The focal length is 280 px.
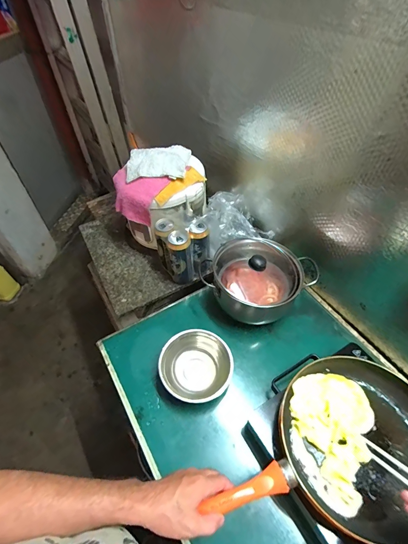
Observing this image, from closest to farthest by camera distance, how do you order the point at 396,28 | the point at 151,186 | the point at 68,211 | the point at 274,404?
the point at 396,28
the point at 274,404
the point at 151,186
the point at 68,211

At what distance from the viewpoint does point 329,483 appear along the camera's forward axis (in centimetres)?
48.9

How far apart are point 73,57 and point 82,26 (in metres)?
0.14

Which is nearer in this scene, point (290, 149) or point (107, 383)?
point (290, 149)

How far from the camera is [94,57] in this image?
145.3cm

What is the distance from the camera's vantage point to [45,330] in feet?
5.45

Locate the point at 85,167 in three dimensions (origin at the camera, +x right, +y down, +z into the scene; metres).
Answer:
(-0.902, -0.794, 2.148)

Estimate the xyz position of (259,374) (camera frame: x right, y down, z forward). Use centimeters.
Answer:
(13.2, 24.5, 68.8)

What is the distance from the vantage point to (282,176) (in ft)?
2.56

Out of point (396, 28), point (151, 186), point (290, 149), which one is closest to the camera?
point (396, 28)

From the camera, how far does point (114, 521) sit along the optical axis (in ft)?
1.18

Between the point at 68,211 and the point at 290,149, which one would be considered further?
the point at 68,211

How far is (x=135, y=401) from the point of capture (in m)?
0.64

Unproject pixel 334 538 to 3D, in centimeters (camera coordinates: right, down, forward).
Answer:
(25.0, 51.2, 55.2)

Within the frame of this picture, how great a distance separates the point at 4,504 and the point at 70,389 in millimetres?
1271

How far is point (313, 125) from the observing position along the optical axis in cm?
61.8

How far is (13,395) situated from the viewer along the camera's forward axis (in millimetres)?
1463

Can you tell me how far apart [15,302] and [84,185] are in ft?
3.14

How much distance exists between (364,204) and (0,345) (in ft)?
6.21

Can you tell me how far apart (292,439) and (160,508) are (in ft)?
0.89

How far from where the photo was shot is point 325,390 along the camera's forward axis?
0.58 m

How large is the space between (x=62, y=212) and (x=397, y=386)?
2312 millimetres

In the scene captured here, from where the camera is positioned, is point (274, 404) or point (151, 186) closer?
point (274, 404)
